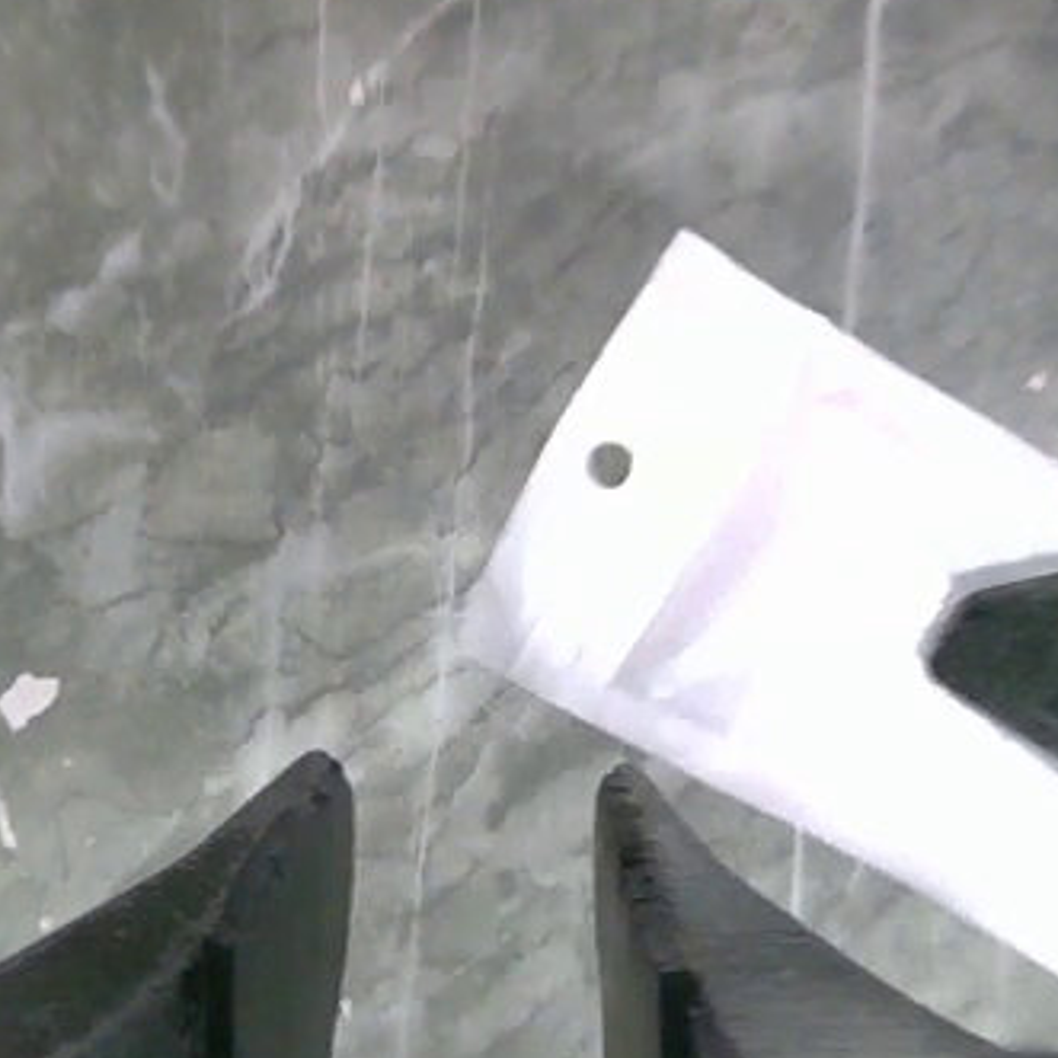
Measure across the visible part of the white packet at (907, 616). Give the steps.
Physical size ≈ 5.4 cm
Edges: (795, 824), (1007, 433)
Apparent size = √((1007 - 795)² + (824 - 433)²) = 445 px
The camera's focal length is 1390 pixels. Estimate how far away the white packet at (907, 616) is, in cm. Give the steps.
Distance = focal length · physical size / apparent size = 1390 · 5.4 / 445 = 16.9 cm
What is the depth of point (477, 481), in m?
0.228
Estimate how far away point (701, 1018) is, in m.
0.082
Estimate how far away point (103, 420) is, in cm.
20.2
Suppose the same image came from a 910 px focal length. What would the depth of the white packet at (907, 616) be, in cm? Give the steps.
Distance = focal length · physical size / apparent size = 910 · 5.4 / 445 = 11.0 cm
